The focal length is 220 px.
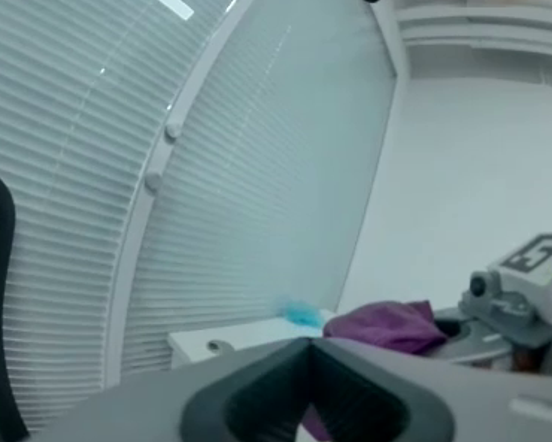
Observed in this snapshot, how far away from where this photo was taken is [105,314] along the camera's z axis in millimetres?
414

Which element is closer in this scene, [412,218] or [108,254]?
[108,254]

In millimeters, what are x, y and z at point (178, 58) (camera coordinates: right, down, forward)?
(-222, -359, 426)

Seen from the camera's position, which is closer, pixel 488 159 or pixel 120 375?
pixel 120 375

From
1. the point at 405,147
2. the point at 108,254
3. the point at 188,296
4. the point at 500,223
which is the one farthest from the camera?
the point at 405,147

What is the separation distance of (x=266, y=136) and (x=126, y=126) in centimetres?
39.0

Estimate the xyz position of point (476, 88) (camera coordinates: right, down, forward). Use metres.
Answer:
(1.502, -1.039, 1.196)

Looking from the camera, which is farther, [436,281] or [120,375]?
[436,281]

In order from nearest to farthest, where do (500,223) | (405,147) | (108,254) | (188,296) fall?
1. (108,254)
2. (188,296)
3. (500,223)
4. (405,147)

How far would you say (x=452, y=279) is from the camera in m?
1.00

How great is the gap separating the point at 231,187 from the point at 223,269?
238mm

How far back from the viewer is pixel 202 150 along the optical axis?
20.94 inches

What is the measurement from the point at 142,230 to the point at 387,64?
65.28 inches

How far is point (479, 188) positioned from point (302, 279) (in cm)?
119.9

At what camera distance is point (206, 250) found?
23.46 inches

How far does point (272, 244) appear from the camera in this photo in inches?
30.45

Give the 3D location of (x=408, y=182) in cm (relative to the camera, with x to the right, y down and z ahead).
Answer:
(84.2, -25.1, 129.3)

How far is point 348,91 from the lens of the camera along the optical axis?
37.11 inches

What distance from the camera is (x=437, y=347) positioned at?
0.389ft

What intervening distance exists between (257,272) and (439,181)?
1240mm

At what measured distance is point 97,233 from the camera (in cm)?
39.6

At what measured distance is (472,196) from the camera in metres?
1.06

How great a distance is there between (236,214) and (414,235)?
1.07 metres
